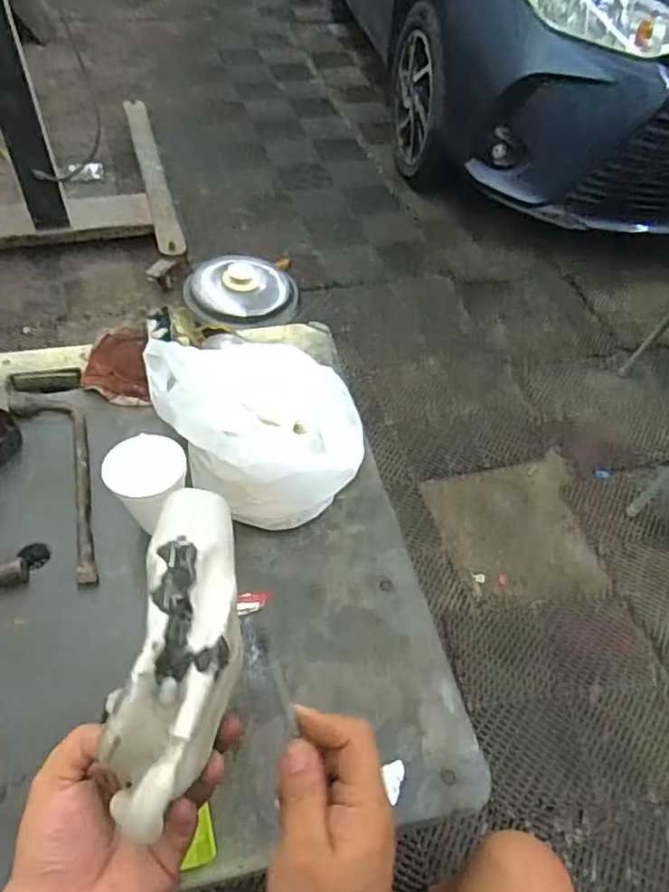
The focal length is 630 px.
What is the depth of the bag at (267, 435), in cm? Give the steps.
Edge pixels: (156, 414), (359, 414)
Real span ≈ 22.0 cm
Apparent span = 359 − 156 = 203 px
Depth = focal length × real span / apparent span = 630 × 22.0 / 203 = 68.3 cm
